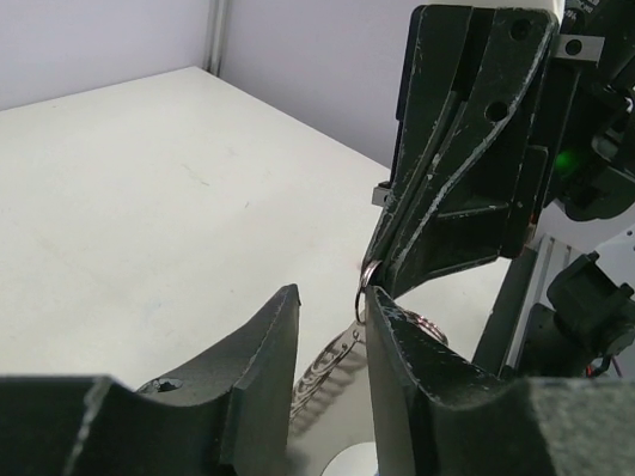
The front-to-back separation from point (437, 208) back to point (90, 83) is 59.0 cm.
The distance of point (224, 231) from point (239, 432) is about 53.4 cm.
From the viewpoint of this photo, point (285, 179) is 70.6 cm away.
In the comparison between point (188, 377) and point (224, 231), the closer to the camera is point (188, 377).
